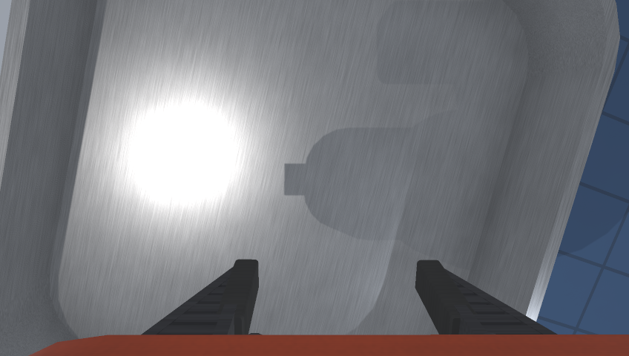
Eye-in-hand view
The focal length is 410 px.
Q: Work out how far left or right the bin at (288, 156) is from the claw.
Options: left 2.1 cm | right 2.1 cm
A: left 2.1 cm
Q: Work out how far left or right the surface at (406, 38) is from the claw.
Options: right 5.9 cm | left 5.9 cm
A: right 5.9 cm
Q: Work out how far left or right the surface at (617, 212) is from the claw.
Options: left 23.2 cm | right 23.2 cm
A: right 23.2 cm
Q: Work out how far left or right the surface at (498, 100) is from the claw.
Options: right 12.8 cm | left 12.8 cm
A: right 12.8 cm
